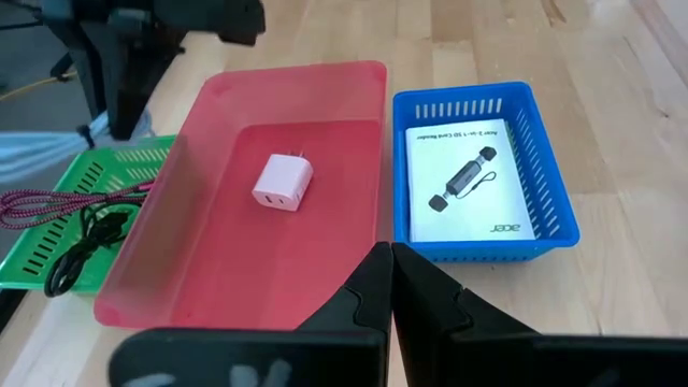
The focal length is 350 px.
The depth of the surface at (x=358, y=160) is 35.0 cm.
The distance from the surface at (x=53, y=55) to the surface at (x=611, y=177) is 330.0 cm.
Comparing the surface at (x=611, y=177) with the surface at (x=584, y=100), the nearer to the camera is the surface at (x=611, y=177).
The camera depth at the surface at (x=53, y=55) is 243.7 cm.
The surface at (x=149, y=242) appears at a camera distance of 27.6 cm.
The surface at (x=233, y=262) sits 30.6 cm from the camera.
